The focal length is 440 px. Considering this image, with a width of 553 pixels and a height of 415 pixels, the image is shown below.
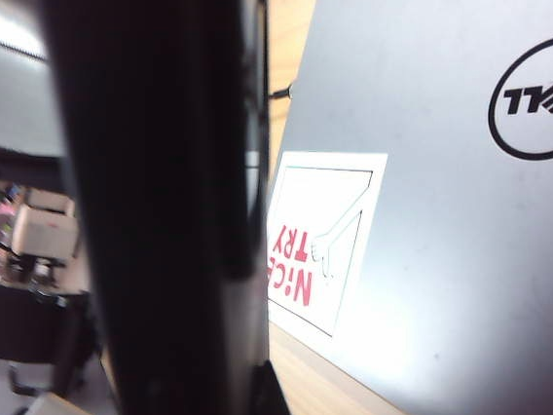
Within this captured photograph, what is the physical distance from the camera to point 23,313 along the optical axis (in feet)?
8.144

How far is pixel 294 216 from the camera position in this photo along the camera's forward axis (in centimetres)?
24.6

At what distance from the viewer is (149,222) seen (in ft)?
0.161

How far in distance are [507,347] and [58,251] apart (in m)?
4.753

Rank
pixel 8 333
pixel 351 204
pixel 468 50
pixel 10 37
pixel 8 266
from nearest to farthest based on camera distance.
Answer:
pixel 468 50 < pixel 351 204 < pixel 8 333 < pixel 10 37 < pixel 8 266

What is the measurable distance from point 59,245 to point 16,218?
0.477 metres

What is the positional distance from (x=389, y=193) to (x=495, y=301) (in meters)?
0.064

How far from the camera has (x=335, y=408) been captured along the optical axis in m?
0.215

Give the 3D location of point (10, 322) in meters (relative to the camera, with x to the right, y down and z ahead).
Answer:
(-1.454, 0.631, 2.450)

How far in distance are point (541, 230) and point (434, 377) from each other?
2.38 inches

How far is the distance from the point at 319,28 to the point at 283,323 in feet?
0.571

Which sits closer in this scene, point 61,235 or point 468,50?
point 468,50

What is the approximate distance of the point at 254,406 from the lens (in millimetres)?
80

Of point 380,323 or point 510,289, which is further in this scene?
point 380,323

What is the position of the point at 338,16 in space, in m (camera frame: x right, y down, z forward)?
(0.035, -0.109, 0.253)

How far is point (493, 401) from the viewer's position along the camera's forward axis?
132mm

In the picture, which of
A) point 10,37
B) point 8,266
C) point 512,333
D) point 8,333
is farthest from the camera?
point 8,266

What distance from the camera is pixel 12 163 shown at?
1.232m

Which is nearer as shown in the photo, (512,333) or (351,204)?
(512,333)

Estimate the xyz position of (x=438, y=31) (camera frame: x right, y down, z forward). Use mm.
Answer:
(67, -73, 184)

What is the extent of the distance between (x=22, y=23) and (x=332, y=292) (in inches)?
184.14

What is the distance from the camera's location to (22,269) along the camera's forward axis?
167.15 inches

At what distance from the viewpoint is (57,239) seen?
14.246 feet
